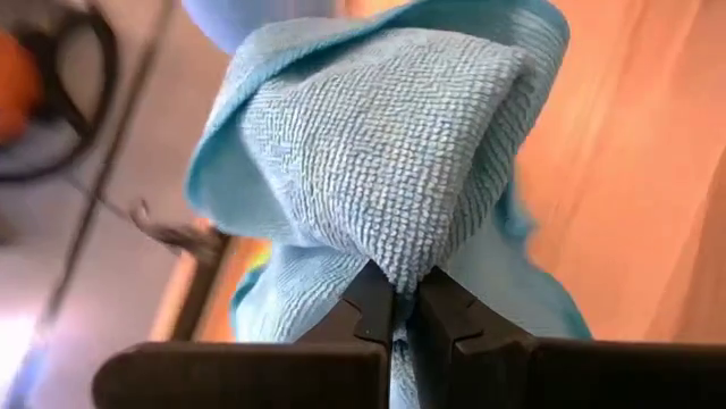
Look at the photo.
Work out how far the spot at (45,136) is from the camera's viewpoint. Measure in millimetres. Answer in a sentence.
From where the picture was taken, the spot at (45,136) is about 1749 mm away.
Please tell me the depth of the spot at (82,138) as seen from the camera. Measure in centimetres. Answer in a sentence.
The z-distance from the camera to the spot at (82,138) is 168.4 cm.
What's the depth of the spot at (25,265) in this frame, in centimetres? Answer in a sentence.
The depth of the spot at (25,265) is 173.6 cm.
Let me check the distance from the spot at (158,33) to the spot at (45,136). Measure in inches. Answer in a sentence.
The spot at (45,136) lies at a distance from the spot at (158,33) of about 30.4 in.
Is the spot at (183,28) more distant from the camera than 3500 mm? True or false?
False.
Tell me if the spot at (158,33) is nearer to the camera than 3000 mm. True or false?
True.
